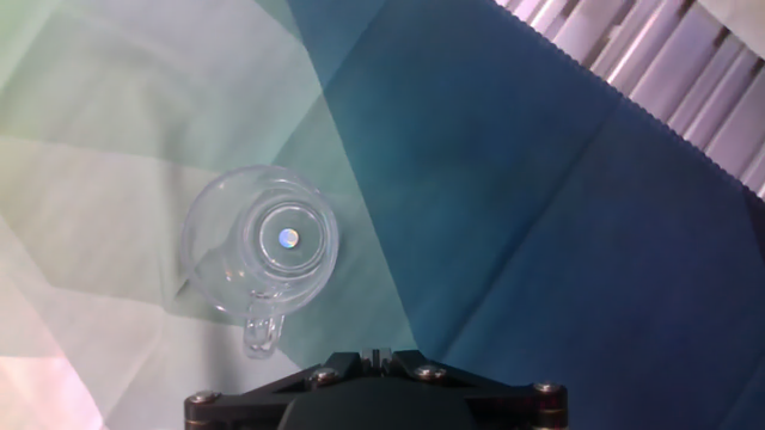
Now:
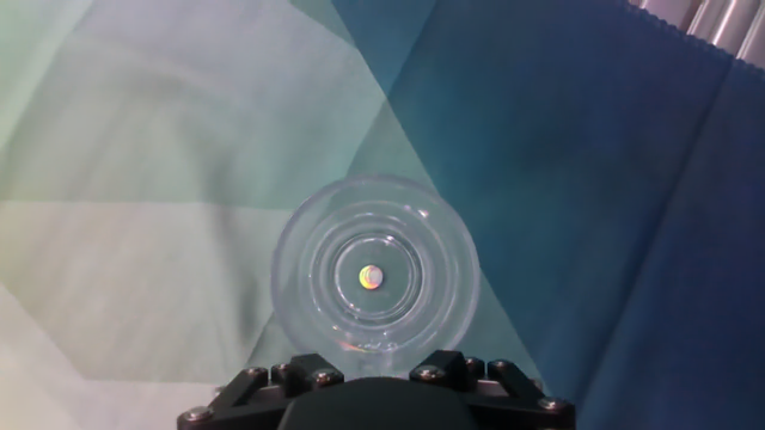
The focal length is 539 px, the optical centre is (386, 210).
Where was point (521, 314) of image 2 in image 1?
[405, 285]
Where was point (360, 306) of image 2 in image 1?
[276, 259]
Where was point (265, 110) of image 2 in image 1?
[220, 88]
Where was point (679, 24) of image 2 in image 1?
[582, 59]
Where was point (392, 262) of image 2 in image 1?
[307, 229]
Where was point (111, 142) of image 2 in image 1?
[89, 98]
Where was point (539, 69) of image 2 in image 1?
[455, 85]
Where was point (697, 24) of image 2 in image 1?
[598, 62]
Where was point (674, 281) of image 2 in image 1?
[534, 275]
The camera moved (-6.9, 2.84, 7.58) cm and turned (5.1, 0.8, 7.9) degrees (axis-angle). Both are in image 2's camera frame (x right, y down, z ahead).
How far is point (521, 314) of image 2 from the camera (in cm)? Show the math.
In image 1: (405, 285)
Lens distortion: small
With the camera's turn undone = (405, 285) rotated by (-5.1, -0.8, -7.9) degrees = (411, 332)
Disparity in x = 411 - 521 = -110 px
Pixels from centre = 411 - 386 = 25 px
Depth = (focal length × move right - pixels from centre × move ahead) / disparity = (539 × (-6.9) - 25 × 7.58) / (-110) = (-3719.1 - 189.5) / (-110) = -3908.6 / (-110) = 35.5 cm
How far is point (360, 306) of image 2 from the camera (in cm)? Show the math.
In image 1: (276, 259)
Lens distortion: small
With the camera's turn undone = (276, 259) rotated by (-5.1, -0.8, -7.9) degrees = (278, 323)
Disparity in x = 278 - 360 = -82 px
Pixels from centre = 278 - 386 = -108 px
Depth = (focal length × move right - pixels from centre × move ahead) / disparity = (539 × (-6.9) - (-108) × 7.58) / (-82) = (-3719.1 - (-818.64)) / (-82) = -2900.46 / (-82) = 35.4 cm
